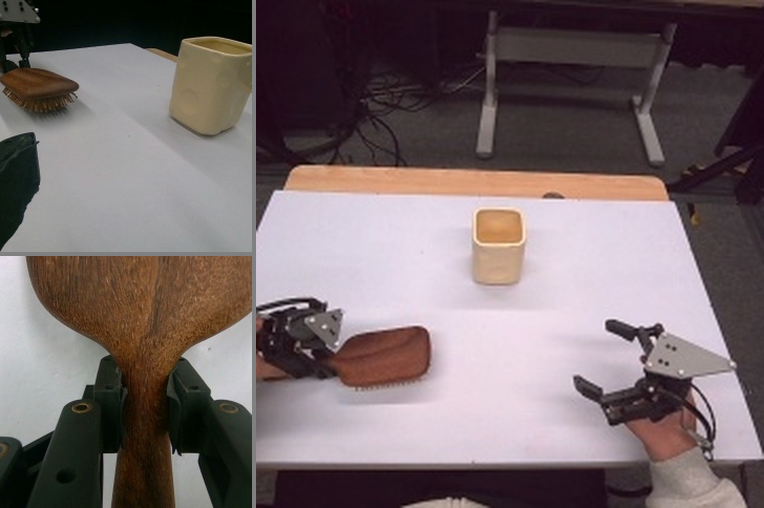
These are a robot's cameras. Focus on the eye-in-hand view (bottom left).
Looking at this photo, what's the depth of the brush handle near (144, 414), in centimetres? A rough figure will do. The brush handle near (144, 414) sits about 8 centimetres away.
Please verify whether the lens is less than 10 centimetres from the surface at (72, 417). Yes
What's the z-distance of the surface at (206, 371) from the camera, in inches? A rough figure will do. I'd say 4 inches.
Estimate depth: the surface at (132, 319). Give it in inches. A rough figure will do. Approximately 3 inches.
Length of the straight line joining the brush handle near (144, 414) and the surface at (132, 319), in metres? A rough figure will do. My estimate is 0.03 metres.
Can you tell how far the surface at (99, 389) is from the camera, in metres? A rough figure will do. Somewhere near 0.07 metres.
